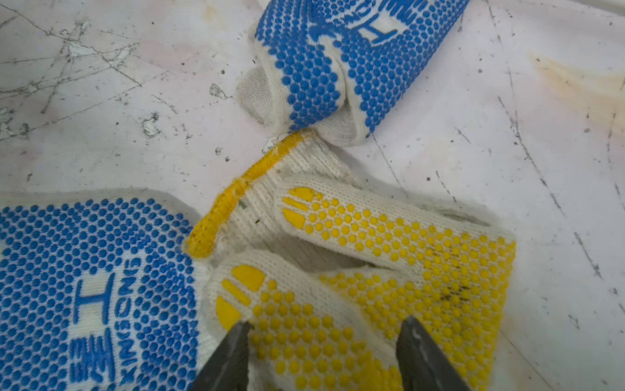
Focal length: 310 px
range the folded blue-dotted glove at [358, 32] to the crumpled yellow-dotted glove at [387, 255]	0.096 meters
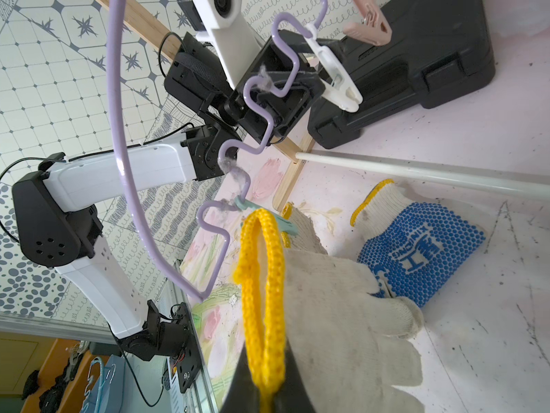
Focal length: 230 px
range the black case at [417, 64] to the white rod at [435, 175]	0.123 meters
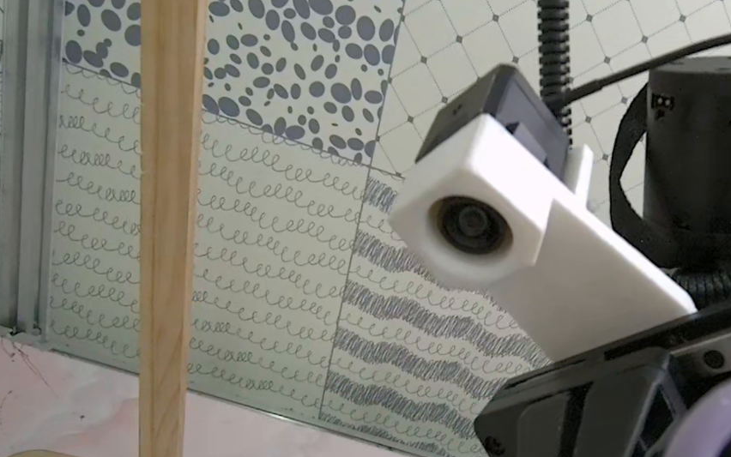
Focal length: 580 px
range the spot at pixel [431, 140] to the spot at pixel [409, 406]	0.583 meters
